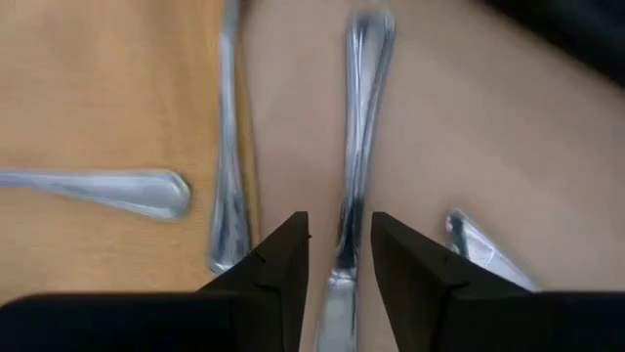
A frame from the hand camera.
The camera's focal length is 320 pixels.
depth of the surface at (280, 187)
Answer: Approximately 143 millimeters.
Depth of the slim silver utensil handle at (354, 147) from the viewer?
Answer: It's about 142 millimeters away.
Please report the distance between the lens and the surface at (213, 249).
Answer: Roughly 140 millimeters.
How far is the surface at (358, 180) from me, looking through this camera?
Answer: I'd estimate 142 millimeters.
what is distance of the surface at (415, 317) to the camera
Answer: About 71 millimeters.
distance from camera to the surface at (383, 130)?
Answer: It's about 142 millimeters away.
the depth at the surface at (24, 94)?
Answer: Somewhere near 145 millimeters.
